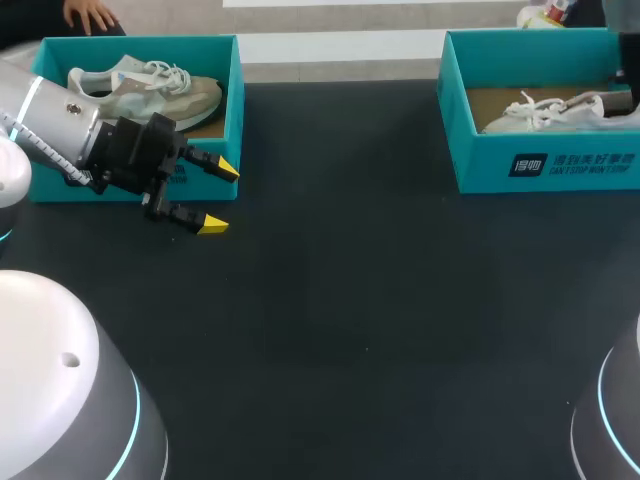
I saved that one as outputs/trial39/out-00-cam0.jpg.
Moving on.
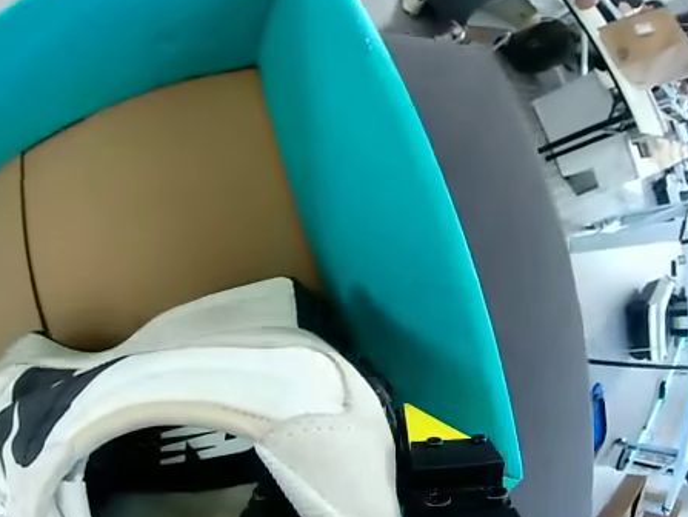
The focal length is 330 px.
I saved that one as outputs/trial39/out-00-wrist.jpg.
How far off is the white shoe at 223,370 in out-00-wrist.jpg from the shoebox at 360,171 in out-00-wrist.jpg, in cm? 10 centimeters
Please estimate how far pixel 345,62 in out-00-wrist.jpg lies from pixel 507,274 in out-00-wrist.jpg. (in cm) 26 centimeters
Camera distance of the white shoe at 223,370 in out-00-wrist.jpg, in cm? 8 centimeters
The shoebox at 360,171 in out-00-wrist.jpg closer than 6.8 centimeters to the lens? No
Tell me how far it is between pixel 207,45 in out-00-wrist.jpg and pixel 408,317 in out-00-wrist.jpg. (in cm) 22 centimeters
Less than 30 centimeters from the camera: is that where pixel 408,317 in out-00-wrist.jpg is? Yes
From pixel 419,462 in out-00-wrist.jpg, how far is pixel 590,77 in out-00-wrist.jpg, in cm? 205 centimeters
